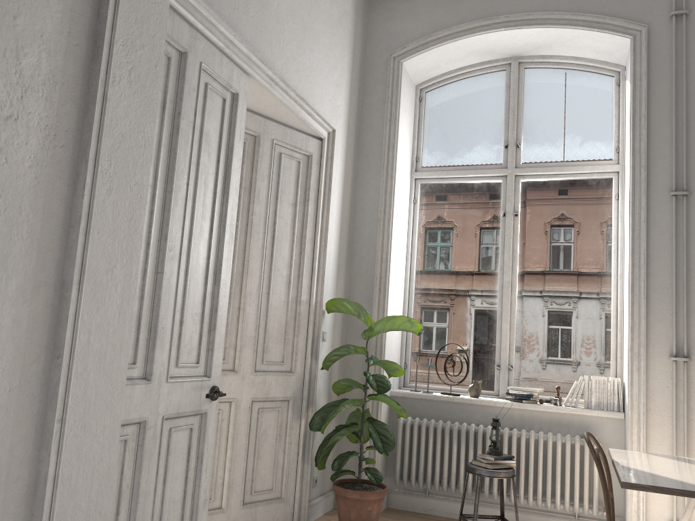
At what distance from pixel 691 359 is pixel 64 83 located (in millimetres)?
4095

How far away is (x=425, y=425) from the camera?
188 inches

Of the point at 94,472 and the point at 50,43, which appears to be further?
the point at 94,472

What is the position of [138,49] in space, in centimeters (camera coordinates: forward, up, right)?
(262, 94, -91)

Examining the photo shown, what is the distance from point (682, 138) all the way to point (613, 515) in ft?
8.82

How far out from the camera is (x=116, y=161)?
250 cm

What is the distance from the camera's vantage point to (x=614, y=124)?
4974 mm

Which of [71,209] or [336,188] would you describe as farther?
[336,188]

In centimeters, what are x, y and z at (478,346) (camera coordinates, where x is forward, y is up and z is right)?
(511, -69, 111)

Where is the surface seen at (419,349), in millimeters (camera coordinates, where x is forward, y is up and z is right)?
(5282, -738, 634)

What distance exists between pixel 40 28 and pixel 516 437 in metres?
3.97

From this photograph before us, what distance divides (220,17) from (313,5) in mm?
1392

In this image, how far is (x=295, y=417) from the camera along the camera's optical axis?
4.23 m

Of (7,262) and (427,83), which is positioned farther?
(427,83)

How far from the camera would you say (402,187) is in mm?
5240

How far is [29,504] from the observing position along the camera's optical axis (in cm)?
213

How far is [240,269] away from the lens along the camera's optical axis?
3.96 m

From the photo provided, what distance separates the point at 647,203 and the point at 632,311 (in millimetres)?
790

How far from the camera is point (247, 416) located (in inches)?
155

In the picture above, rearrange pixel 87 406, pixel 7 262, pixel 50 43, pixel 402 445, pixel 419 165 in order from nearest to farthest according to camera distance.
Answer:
pixel 7 262
pixel 50 43
pixel 87 406
pixel 402 445
pixel 419 165

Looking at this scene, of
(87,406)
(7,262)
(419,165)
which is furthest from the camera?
(419,165)

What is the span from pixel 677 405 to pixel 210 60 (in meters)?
3.71

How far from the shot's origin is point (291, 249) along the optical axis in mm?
4296
